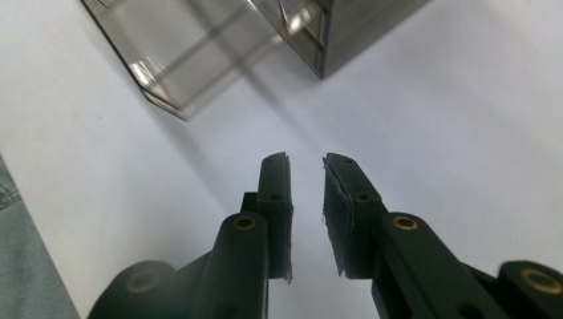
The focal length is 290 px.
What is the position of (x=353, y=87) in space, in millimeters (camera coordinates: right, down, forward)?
(49, -48, 194)

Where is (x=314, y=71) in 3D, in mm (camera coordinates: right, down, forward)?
(23, -60, 197)

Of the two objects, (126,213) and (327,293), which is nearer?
(327,293)

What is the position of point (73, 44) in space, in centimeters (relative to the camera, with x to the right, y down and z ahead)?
(-16.3, -9.0, 22.5)

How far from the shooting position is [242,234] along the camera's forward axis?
0.222ft

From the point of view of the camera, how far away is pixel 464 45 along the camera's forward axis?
19.1 cm

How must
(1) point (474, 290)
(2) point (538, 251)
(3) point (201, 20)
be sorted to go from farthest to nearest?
(3) point (201, 20)
(2) point (538, 251)
(1) point (474, 290)

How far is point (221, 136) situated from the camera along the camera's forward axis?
199mm

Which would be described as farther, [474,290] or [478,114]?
[478,114]

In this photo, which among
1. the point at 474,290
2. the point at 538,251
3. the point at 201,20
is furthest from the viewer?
the point at 201,20

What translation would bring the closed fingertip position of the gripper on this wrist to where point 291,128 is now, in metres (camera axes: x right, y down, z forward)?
(-0.002, -0.027, 0.082)

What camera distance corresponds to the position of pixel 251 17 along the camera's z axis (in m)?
0.212

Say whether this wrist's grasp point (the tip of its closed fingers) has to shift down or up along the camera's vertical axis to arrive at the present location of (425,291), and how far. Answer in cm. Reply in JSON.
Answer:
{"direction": "down", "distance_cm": 1.7}

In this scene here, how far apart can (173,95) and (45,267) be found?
187 millimetres

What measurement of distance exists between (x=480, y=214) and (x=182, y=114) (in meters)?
0.203

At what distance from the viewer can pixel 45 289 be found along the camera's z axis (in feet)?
0.789

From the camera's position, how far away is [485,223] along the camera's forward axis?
0.562 feet

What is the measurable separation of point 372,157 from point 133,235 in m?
0.167

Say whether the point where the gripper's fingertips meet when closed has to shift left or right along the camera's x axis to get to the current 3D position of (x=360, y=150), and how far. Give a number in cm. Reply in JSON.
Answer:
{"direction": "right", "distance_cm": 4.3}

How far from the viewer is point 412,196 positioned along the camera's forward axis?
0.586 feet

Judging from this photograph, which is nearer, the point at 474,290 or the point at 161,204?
the point at 474,290

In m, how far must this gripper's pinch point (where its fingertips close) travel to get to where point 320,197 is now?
0.076

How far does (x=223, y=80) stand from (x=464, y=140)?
16.4 centimetres

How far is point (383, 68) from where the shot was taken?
194 millimetres

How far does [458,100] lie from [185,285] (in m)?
0.195

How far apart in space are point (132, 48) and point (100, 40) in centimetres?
2.9

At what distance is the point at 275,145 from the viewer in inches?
7.62
